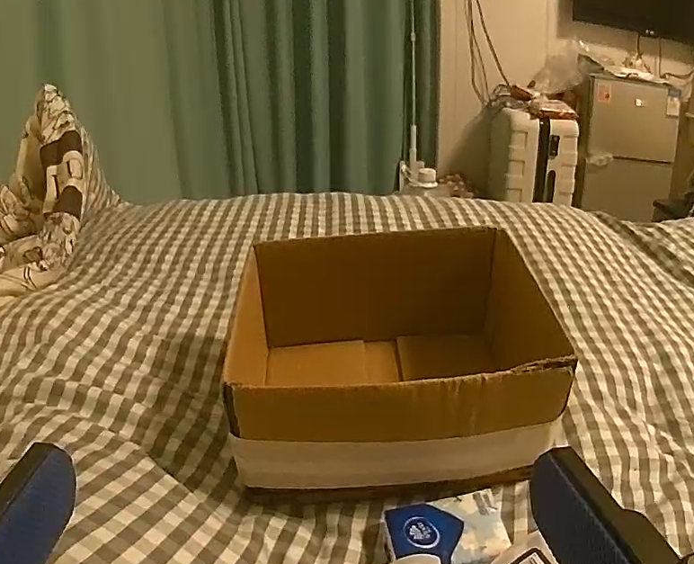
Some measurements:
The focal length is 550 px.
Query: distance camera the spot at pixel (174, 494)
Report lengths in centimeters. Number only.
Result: 30.0
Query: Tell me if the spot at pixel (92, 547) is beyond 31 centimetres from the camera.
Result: no
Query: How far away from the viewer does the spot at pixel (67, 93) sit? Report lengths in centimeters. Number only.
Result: 108.2
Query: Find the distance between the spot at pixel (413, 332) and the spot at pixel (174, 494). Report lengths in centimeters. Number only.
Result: 27.9
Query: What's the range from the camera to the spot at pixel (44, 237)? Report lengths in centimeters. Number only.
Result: 54.6
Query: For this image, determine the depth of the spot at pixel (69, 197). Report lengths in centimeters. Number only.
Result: 58.4
